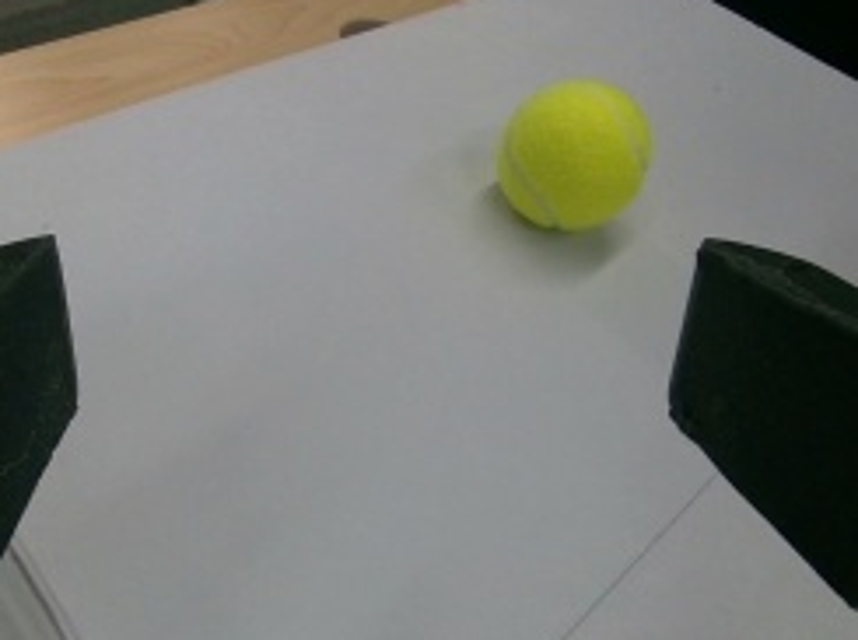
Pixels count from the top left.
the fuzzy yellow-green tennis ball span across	6 cm
